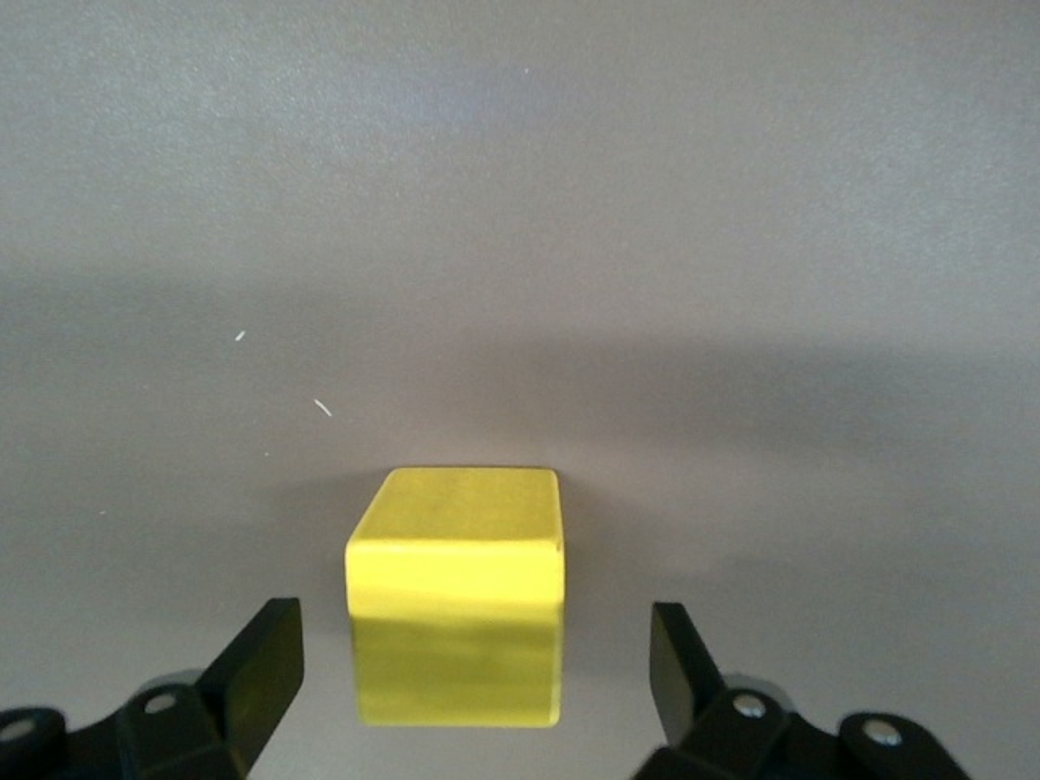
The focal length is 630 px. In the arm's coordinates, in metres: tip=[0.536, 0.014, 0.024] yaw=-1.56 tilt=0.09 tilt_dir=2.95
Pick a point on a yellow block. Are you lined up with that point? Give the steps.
Yellow block: at (457, 606)
Where the gripper would land: (482, 621)
Gap right in the image ≈ -0.004 m
Gap up in the image ≈ 0.015 m
Image right, in the arm's axes = (cos(yaw), sin(yaw)) = (cos(-1.56), sin(-1.56)) = (0.011, -1.000)
Image up, in the arm's axes = (-sin(yaw), cos(yaw)) = (1.000, 0.011)
Move = gap right * image right + gap up * image up = -0.004 * (0.011, -1.000) + 0.015 * (1.000, 0.011) = (0.015, 0.004) m
Goal = tip + move = (0.536, 0.014) + (0.015, 0.004) = (0.551, 0.018) m
Distance to move = sqrt(0.015^2 + 0.004^2) = 0.016 m
Lined up (within 0.02 m)? 0.016 < 0.02, so yes
